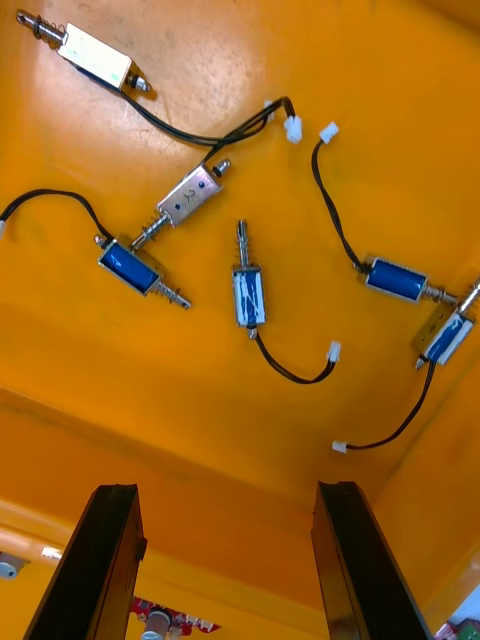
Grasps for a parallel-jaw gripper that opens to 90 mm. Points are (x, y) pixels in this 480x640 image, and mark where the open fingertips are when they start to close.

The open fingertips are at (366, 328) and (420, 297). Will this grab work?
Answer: No

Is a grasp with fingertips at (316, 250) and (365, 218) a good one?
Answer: Yes

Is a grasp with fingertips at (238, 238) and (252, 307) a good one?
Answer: No

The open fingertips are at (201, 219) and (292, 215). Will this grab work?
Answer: No

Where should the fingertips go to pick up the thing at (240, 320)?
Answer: [[209, 275], [282, 268]]

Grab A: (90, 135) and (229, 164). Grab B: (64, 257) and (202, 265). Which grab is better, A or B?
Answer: B

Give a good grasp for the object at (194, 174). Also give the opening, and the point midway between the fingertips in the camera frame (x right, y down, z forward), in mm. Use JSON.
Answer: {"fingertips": [[144, 199], [205, 232]], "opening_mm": 34, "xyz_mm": [-28, -47, 197]}

